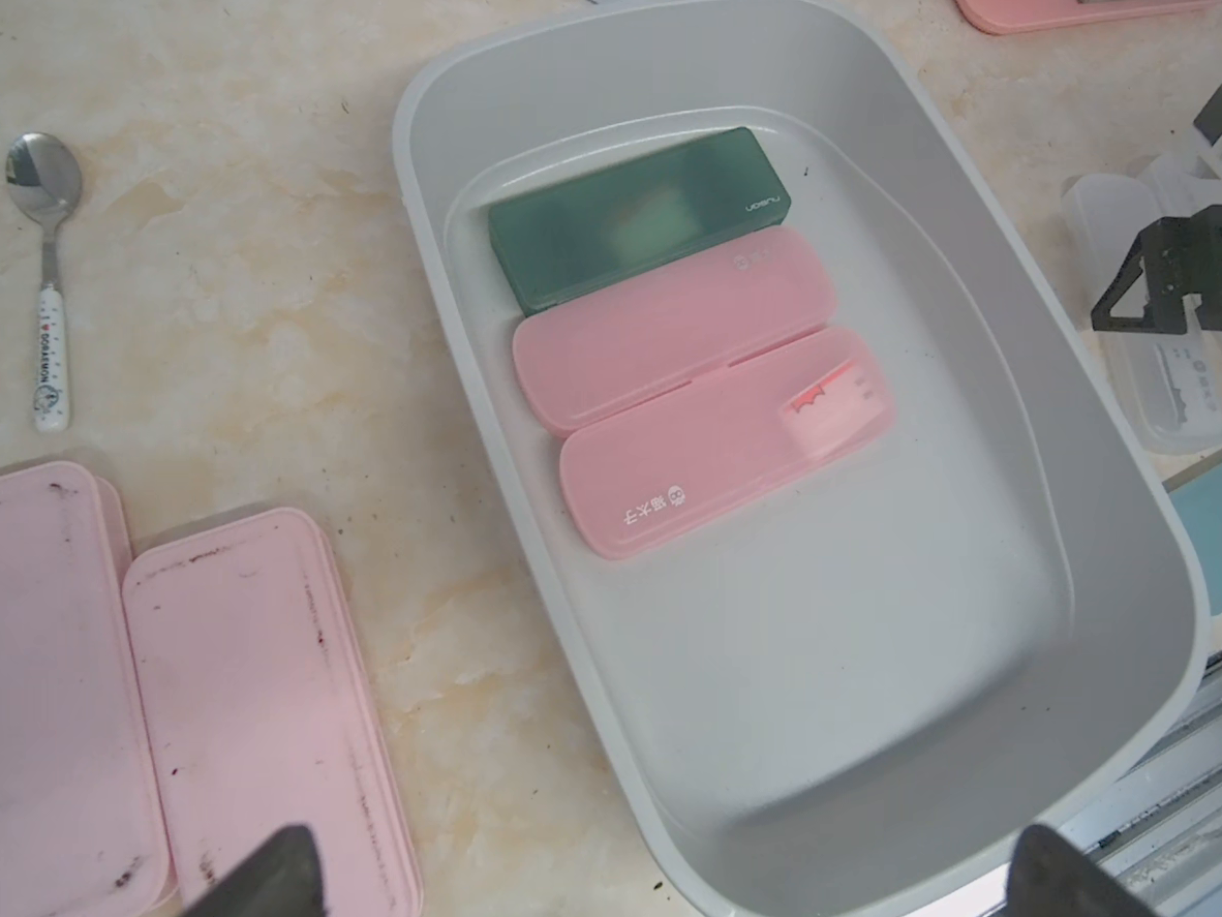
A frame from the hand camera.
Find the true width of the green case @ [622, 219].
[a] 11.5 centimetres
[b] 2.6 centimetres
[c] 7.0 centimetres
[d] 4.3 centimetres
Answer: [c]
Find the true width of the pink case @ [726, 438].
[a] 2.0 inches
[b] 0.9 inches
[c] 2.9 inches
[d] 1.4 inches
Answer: [c]
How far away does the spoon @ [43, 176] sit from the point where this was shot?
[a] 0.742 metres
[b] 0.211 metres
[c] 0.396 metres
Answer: [c]
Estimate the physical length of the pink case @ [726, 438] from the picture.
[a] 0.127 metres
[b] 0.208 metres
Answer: [b]
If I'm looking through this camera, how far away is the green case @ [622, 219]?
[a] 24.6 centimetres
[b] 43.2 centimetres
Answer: [b]
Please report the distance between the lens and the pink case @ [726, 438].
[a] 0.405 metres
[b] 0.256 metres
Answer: [a]
